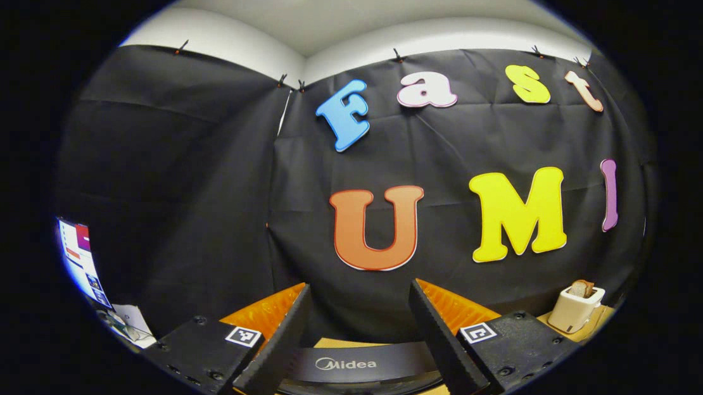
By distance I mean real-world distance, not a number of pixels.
line length the spot at <461, 290> to the spot at <390, 165> = 48.9 cm
farther target (the spot at <213, 95>, the spot at <349, 73>) = the spot at <349, 73>
measured depth of the spot at <461, 290> = 45.4 cm
